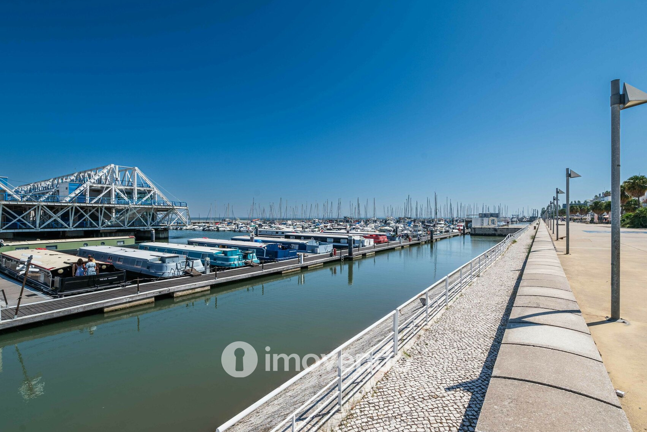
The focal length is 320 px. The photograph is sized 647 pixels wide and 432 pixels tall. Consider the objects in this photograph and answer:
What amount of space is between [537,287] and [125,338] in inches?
590

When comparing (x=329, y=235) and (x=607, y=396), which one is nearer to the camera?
(x=607, y=396)

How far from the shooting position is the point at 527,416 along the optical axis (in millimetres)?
3631

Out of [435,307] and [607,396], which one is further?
[435,307]

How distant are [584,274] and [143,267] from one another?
25.2 meters

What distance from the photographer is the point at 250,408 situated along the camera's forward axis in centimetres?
377

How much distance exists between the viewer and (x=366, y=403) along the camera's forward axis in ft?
17.5

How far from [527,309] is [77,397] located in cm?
1191

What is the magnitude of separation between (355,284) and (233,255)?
10.2m

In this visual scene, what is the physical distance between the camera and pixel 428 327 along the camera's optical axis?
9098 millimetres

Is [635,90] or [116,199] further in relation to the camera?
[116,199]

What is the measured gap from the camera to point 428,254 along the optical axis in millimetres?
44356

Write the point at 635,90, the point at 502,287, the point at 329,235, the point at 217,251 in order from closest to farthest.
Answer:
the point at 635,90
the point at 502,287
the point at 217,251
the point at 329,235

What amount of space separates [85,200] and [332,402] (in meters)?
65.5

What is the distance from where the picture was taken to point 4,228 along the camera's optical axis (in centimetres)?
4365

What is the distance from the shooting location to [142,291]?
17.0 m

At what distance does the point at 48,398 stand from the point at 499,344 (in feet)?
38.7

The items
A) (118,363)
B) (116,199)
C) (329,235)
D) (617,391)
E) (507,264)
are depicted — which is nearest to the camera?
(617,391)

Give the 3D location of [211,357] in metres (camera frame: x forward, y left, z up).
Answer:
(10.76, 3.91, -4.93)

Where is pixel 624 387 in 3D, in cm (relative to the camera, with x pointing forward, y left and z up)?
(492, -463, -266)

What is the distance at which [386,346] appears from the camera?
701 cm

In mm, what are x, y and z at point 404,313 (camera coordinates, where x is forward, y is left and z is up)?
(13088, -3342, -4071)

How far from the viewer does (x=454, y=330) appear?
28.8 feet
